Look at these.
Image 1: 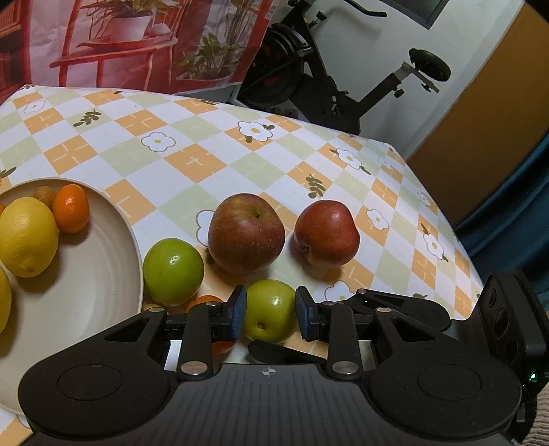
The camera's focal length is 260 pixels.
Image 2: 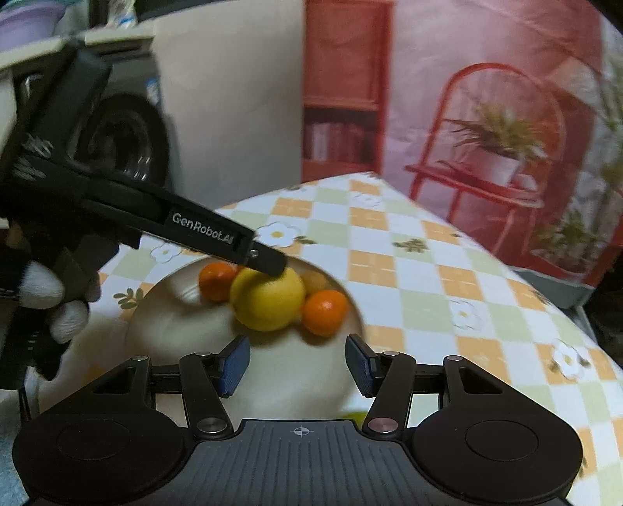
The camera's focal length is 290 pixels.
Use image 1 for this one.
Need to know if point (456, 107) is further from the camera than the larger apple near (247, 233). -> yep
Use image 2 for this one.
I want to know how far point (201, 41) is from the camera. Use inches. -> 30.8 inches
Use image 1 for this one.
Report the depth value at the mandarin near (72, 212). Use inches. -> 6.2 inches
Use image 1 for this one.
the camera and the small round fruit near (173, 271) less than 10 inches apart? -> yep
